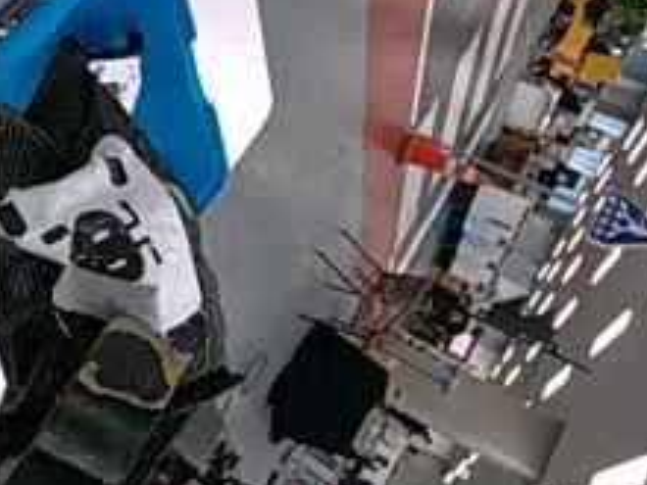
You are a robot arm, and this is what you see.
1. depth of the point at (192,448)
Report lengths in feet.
I'd say 8.8 feet.
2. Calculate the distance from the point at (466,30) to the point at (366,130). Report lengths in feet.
Somewhere around 5.5 feet.
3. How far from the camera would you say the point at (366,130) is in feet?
13.7 feet, roughly.
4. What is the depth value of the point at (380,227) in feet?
It's about 19.5 feet away.
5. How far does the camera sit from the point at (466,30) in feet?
Looks like 17.1 feet.
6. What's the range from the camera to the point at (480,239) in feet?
Approximately 29.0 feet.
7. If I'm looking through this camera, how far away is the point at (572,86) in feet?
Looks like 31.6 feet.
